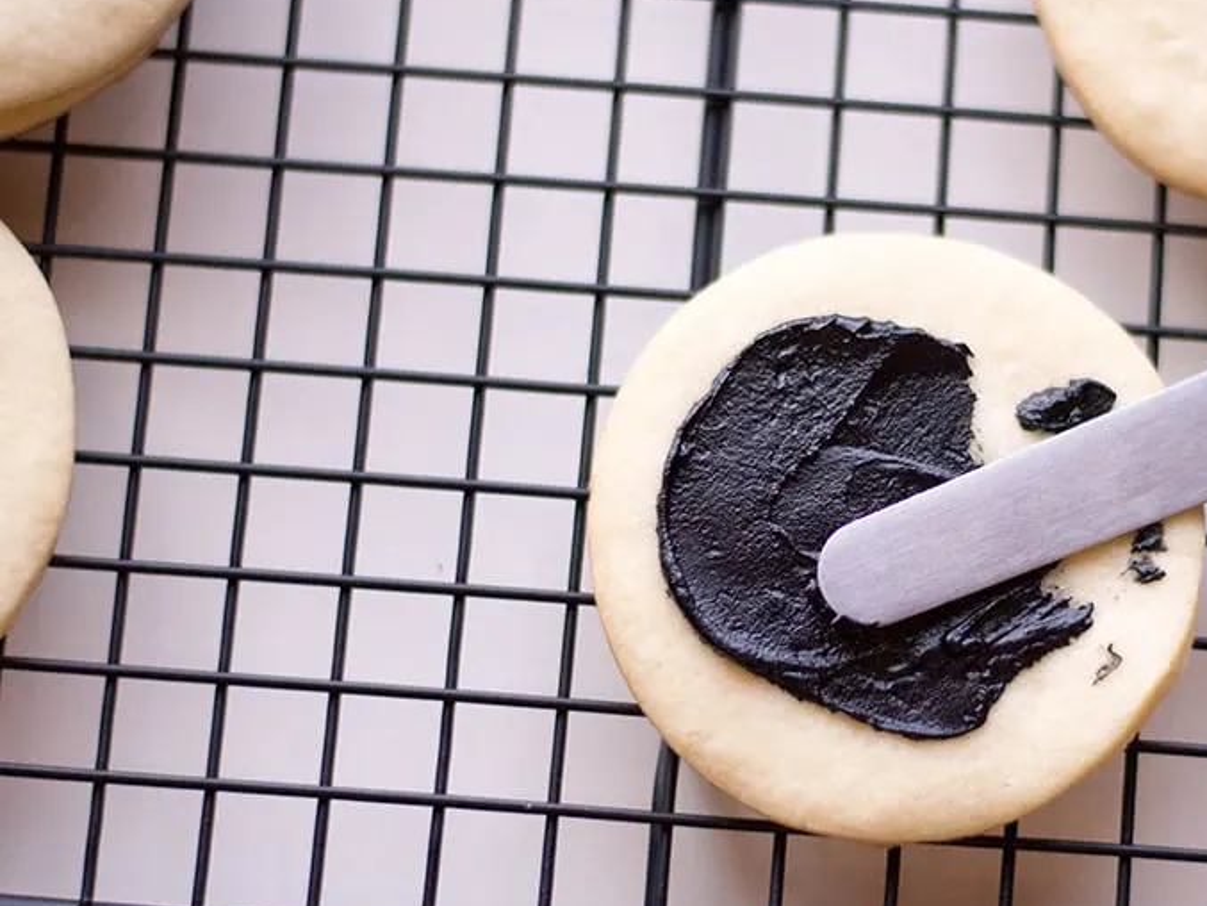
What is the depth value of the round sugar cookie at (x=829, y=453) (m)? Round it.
The depth is 0.31 metres.
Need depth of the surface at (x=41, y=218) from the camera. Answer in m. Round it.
0.34 metres, roughly.
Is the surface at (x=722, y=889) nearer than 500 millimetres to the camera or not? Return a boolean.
true
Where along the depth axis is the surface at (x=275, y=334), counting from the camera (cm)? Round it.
Maybe 35 centimetres.
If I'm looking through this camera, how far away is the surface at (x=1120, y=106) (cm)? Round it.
Maybe 33 centimetres.
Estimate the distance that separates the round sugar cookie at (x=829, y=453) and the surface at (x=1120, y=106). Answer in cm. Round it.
They're about 6 centimetres apart.
